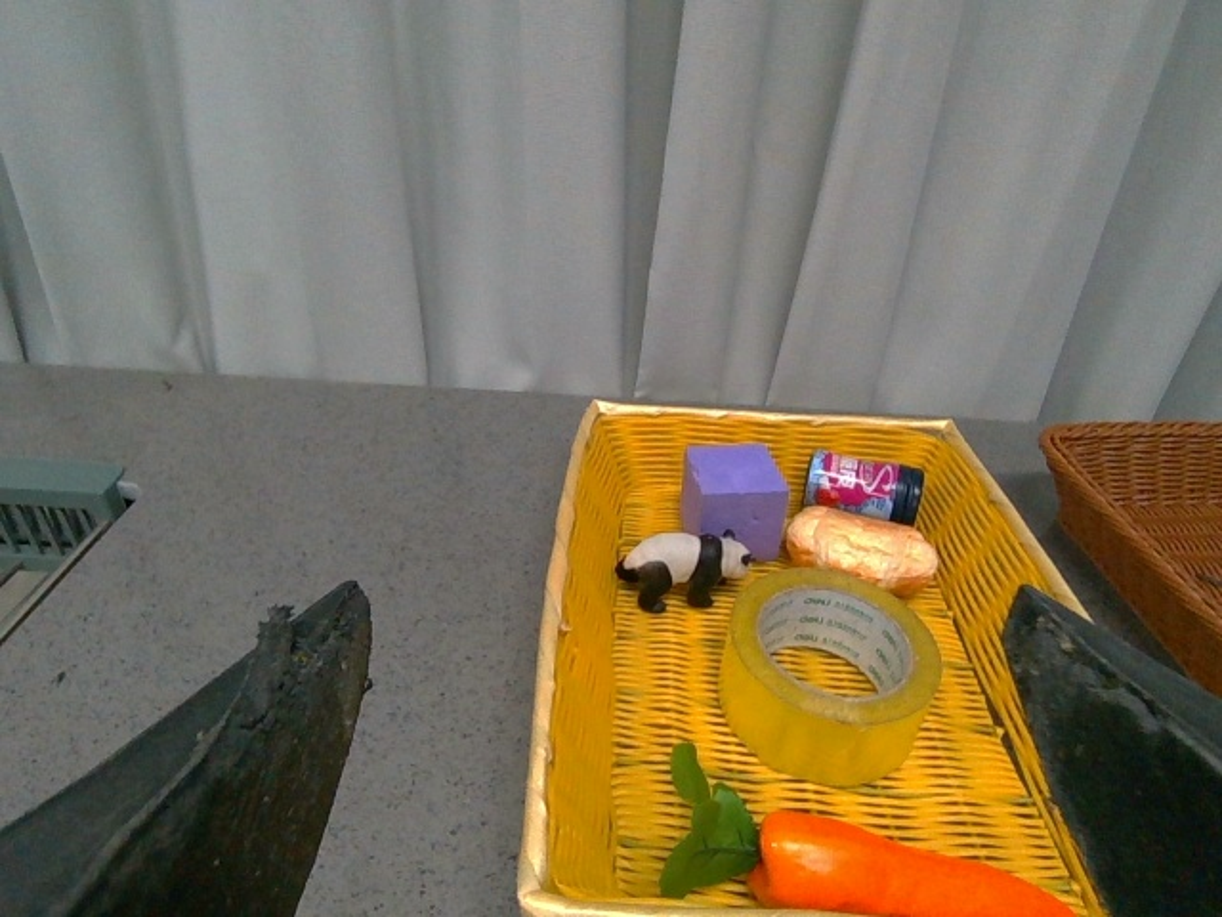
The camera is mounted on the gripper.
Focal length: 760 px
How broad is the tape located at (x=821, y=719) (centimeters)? I'd put it at 10.4 centimeters.
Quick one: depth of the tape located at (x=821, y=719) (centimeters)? It's 36.2 centimeters away.
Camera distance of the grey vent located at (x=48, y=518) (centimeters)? Around 57.9 centimeters.
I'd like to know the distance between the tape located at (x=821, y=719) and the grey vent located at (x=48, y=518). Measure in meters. The distance is about 0.580 meters.
